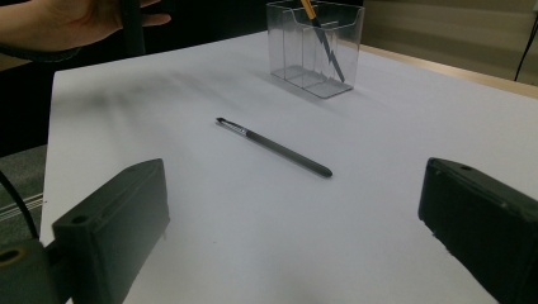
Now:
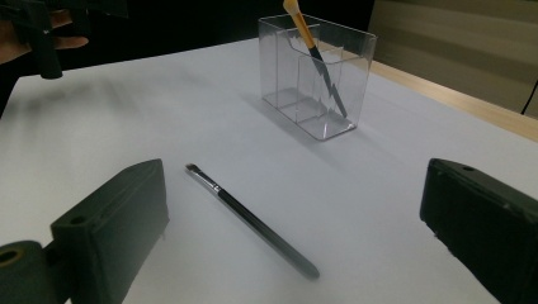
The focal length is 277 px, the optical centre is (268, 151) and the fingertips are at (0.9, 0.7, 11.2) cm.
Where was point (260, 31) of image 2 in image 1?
[268, 13]
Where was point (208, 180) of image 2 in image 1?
[237, 126]
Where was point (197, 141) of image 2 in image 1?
[221, 105]
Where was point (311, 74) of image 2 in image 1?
[312, 48]
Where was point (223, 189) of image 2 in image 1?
[250, 130]
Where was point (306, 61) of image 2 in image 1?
[309, 32]
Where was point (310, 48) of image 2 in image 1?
[311, 19]
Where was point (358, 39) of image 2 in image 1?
[350, 13]
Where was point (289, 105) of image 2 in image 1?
[296, 76]
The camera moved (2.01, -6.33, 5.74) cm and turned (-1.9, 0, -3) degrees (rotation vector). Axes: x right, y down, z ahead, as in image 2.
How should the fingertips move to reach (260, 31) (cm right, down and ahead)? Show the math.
Match in image 1: (268, 13)
Lens distortion: small
Without the rotation = (268, 13) rotated by (1.9, 0, 3) degrees = (276, 2)
Shift in y = 2 - 31 = -29 px
Pixels from centre = 2 - 151 = -149 px
Depth = (focal length × move down - pixels from centre × move ahead) / shift = (277 × (-6.33) - (-149) × 5.74) / (-29) = (-1753.41 - (-855.26)) / (-29) = -898.15 / (-29) = 31.0 cm
Right of the camera ≈ -0.9 cm
Down from the camera ≈ -13.6 cm
From the fingertips = (right, down, depth) - fingertips = (-0.9, -13.6, 31.0) - (0.9, 0.7, 11.2) = (-1.8, -14.3, 19.8) cm
Is that point where the fingertips would close? no
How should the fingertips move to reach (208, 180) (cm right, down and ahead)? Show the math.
Match in image 1: (237, 126)
Lens distortion: small
Without the rotation = (237, 126) rotated by (1.9, 0, 3) degrees = (238, 115)
Shift in y = 115 - 180 = -65 px
Pixels from centre = 115 - 151 = -36 px
Depth = (focal length × move down - pixels from centre × move ahead) / shift = (277 × (-6.33) - (-36) × 5.74) / (-65) = (-1753.41 - (-206.64)) / (-65) = -1546.77 / (-65) = 23.8 cm
Right of the camera = (x - centre x) × depth / focal length = (208 - 268) × 23.8 / 277 = -5.2 cm
Down from the camera = (y - centre y) × depth / focal length = (180 - 151) × 23.8 / 277 = 2.5 cm
From the fingertips = (right, down, depth) - fingertips = (-5.2, 2.5, 23.8) - (0.9, 0.7, 11.2) = (-6.1, 1.8, 12.6) cm
Is that point where the fingertips would close? no
